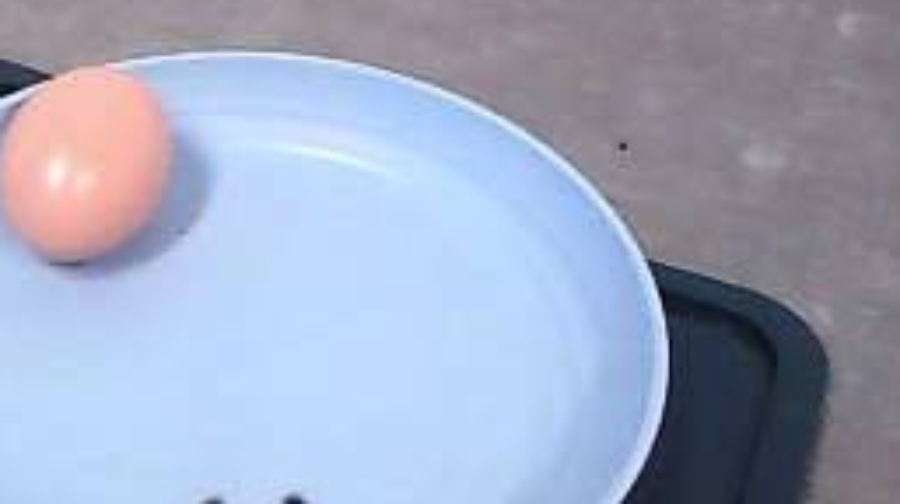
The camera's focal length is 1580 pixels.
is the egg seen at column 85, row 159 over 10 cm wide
No.
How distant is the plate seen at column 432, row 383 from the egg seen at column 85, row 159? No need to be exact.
10 cm.
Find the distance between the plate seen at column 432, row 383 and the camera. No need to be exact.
38 cm.
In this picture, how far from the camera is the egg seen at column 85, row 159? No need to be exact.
39 cm.
